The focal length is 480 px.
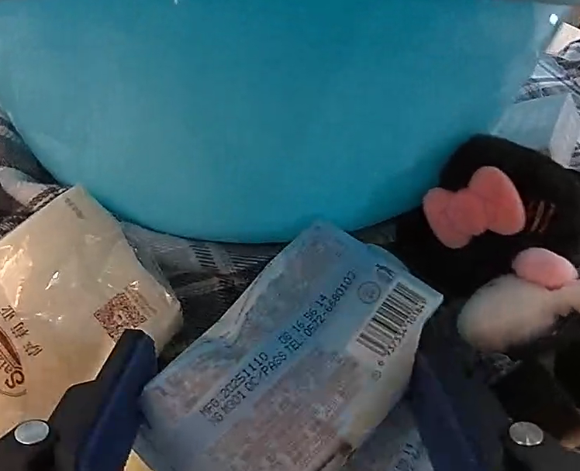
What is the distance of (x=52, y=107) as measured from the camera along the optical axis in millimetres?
108

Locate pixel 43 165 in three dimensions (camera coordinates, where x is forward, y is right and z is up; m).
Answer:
(0.152, -0.088, 0.024)

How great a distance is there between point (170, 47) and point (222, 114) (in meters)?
0.021

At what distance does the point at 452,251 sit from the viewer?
140 mm

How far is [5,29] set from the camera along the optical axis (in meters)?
0.085

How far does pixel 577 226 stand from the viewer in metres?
0.123

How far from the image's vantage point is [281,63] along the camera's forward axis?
0.286ft

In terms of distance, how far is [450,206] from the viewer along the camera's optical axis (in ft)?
0.436

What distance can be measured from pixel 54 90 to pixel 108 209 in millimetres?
52

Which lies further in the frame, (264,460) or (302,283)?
(302,283)

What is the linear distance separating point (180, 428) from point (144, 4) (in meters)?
0.088

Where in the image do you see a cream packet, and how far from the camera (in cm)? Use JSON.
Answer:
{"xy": [36, 309], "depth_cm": 11.5}

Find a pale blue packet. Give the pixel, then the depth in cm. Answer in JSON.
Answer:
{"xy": [276, 380], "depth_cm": 10.7}

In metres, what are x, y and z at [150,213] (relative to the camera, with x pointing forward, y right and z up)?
(0.141, -0.042, 0.007)

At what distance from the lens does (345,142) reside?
4.44 inches

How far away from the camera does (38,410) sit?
10.7 centimetres

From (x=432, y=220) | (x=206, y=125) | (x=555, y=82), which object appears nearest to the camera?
(x=206, y=125)

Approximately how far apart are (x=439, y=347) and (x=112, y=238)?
0.314 ft

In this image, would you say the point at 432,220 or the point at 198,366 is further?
the point at 432,220
